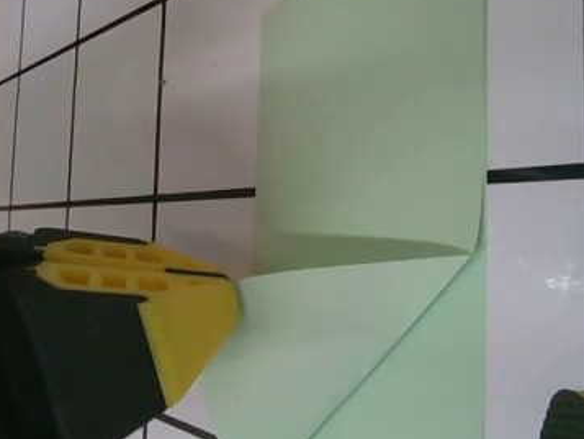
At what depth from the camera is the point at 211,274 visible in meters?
0.21

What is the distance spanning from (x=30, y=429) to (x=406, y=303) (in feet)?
0.39

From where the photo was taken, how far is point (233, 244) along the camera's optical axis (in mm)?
263

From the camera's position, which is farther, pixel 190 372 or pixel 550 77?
pixel 190 372

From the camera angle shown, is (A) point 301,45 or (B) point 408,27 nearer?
(B) point 408,27

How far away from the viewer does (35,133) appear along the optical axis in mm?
426

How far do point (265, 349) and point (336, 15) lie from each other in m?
0.12

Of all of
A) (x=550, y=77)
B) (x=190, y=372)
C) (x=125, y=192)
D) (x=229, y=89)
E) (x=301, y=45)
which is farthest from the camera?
(x=125, y=192)

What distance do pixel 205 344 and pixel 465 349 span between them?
7.6 centimetres

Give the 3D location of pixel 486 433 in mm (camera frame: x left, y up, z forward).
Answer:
(-51, -57, 181)

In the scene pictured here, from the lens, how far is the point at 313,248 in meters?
0.23

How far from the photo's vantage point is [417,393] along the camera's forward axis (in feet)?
0.65

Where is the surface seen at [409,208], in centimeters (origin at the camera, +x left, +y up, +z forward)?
(-3.5, 0.3, 20.2)

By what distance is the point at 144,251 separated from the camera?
0.22m

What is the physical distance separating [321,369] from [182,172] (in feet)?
0.38

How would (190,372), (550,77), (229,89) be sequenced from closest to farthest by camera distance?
1. (550,77)
2. (190,372)
3. (229,89)

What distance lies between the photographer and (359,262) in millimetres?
215

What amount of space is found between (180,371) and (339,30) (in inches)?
4.98

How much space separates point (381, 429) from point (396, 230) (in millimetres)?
62

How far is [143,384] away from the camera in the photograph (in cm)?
18.6

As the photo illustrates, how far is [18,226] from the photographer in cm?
43.9

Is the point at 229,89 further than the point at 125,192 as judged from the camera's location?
No

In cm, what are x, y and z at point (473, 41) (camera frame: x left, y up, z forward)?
(-5.1, 5.1, 18.9)
